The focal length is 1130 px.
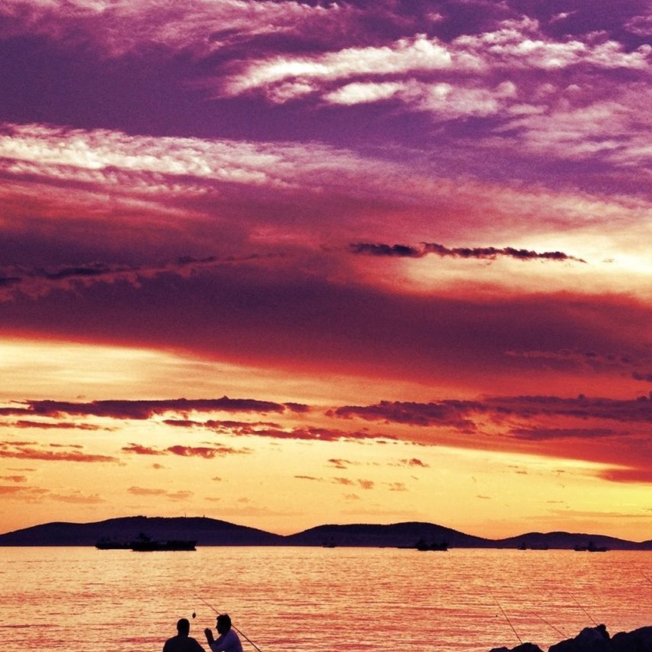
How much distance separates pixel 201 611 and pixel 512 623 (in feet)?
71.5

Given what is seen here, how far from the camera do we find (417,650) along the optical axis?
38.9m

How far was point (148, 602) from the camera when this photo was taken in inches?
2789

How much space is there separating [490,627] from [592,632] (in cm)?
2394

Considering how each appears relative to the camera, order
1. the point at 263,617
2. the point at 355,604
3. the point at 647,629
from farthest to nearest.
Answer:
1. the point at 355,604
2. the point at 263,617
3. the point at 647,629

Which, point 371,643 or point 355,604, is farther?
point 355,604

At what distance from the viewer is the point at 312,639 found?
141 feet

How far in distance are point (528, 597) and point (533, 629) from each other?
29.8m

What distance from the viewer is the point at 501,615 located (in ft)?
189

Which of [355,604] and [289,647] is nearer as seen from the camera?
[289,647]

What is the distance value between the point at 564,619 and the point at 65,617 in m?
24.8

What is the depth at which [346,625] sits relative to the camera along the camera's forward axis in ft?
164

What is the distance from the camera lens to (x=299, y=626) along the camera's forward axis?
4933 centimetres

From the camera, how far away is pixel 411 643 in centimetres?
4169

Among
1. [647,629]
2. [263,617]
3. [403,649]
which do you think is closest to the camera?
[647,629]

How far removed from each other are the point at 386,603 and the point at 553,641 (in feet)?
85.3

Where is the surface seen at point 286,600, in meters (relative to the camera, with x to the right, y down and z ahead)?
(-2.40, 16.95, 69.97)

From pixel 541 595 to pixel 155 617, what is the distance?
107 ft

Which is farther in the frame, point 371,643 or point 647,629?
point 371,643

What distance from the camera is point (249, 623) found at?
51.5 meters

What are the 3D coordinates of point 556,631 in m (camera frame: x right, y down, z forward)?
(9.60, 12.75, 47.14)

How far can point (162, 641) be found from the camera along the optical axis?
4354 centimetres

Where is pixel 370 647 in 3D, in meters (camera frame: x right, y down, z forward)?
(1.56, 11.28, 39.75)
